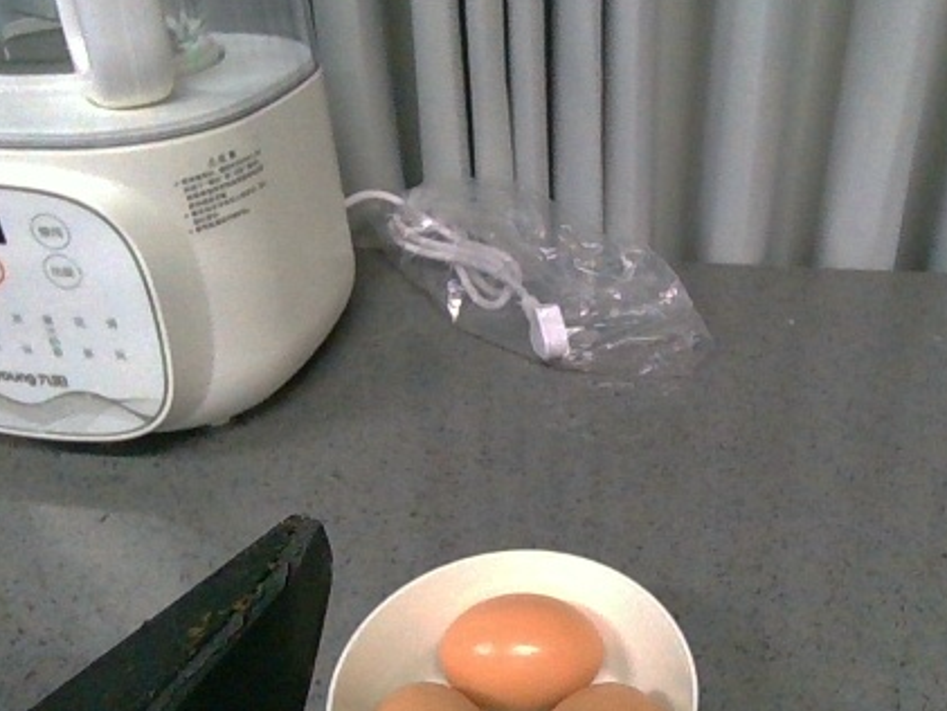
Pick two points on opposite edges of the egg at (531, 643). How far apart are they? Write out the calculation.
True size: about 4.8 cm
Edges: (463, 690), (578, 611)
Size in pixels = sqrt((578 - 463)^2 + (690 - 611)^2) = 140 px
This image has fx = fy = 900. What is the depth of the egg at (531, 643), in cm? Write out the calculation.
Distance from the camera = focal length * true size / size in pixels = 900 * 4.8 / 140 = 30.9 cm
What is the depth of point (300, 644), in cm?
9.5
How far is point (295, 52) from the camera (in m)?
0.479
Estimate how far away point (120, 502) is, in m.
0.427
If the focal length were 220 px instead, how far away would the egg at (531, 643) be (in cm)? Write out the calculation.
Distance from the camera = focal length * true size / size in pixels = 220 * 4.8 / 140 = 7.5 cm
